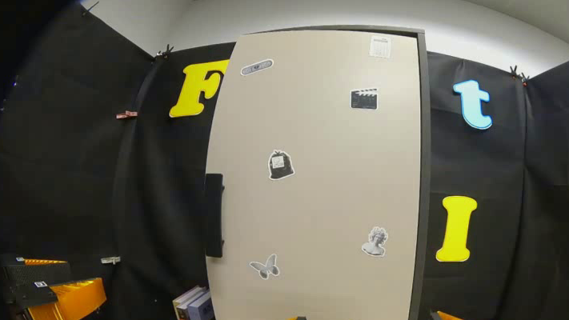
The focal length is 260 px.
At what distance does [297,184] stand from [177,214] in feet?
2.428

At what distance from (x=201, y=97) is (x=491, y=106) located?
121.3cm

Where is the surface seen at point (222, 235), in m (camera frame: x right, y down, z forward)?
(-0.100, 0.124, 0.372)

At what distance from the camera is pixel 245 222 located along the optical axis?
369 millimetres

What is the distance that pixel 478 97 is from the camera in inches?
32.18

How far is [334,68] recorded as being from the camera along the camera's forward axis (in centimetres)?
39.3

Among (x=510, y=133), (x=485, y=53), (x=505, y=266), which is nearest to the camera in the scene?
(x=505, y=266)

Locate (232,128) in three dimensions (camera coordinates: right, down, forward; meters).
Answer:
(-0.084, -0.058, 0.402)

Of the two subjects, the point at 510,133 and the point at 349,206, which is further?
the point at 510,133

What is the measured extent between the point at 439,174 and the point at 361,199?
644 millimetres

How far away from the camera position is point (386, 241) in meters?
0.324

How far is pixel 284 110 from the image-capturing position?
39.2 centimetres

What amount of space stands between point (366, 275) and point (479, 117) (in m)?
0.907

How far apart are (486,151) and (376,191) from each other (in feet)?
2.569

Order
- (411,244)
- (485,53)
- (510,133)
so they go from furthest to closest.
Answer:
(485,53) > (510,133) > (411,244)

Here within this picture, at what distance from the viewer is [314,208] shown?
1.163 feet

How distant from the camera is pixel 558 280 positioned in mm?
381

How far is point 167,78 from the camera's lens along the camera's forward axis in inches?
42.17

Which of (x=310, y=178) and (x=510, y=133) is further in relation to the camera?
(x=510, y=133)

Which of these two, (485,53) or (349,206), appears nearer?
(349,206)

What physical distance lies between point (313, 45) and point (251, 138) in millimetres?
210

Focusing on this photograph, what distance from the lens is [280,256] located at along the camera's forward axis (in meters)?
0.350

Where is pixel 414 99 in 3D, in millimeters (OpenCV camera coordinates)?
(195, -116, 355)
